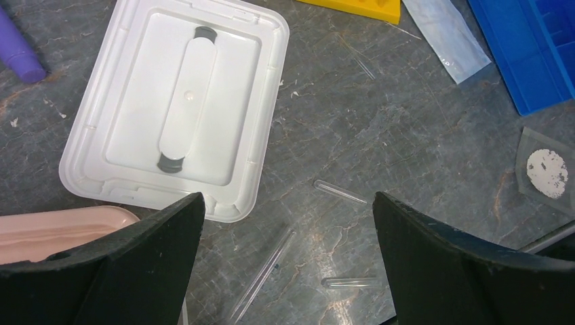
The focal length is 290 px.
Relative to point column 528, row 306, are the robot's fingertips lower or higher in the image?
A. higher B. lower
A.
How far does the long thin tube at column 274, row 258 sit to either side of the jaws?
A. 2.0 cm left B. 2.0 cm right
A.
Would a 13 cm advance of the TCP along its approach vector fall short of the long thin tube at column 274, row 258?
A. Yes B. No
B.
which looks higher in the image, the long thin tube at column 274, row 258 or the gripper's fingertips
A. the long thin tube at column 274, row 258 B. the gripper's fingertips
B.
